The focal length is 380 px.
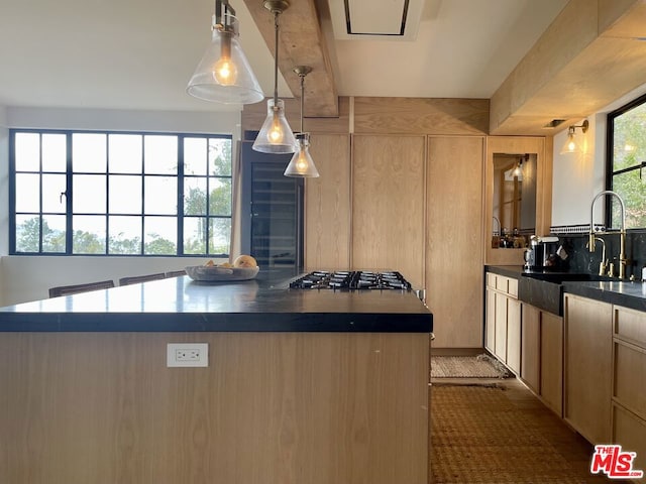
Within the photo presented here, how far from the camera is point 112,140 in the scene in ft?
14.8

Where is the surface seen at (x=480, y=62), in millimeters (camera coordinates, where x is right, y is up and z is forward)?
(1219, 1390, 2941)

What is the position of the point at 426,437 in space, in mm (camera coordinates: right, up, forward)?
(289, -545, 1064)

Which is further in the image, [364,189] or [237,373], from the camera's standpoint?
[364,189]

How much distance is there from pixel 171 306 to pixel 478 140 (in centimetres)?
349

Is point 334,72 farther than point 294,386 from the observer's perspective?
Yes

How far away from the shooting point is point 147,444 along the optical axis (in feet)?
3.51

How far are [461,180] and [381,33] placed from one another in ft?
6.29

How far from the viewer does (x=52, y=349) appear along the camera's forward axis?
1.07m

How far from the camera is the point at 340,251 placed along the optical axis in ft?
12.4

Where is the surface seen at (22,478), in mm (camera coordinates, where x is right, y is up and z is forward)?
(-836, -659, 1062)

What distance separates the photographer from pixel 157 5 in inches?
91.0

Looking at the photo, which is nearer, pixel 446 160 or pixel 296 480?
pixel 296 480

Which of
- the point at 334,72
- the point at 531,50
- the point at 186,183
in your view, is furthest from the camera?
the point at 186,183

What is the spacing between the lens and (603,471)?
1.84 meters

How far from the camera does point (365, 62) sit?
9.82 ft

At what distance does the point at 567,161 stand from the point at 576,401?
2.29 metres

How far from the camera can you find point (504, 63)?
9.66ft

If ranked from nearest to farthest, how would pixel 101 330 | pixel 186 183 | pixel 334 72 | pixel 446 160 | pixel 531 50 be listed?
pixel 101 330 → pixel 531 50 → pixel 334 72 → pixel 446 160 → pixel 186 183

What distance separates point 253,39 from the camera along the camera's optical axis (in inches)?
107

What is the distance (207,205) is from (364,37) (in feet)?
9.46

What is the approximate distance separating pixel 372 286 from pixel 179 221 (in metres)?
3.50

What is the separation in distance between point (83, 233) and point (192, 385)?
4227mm
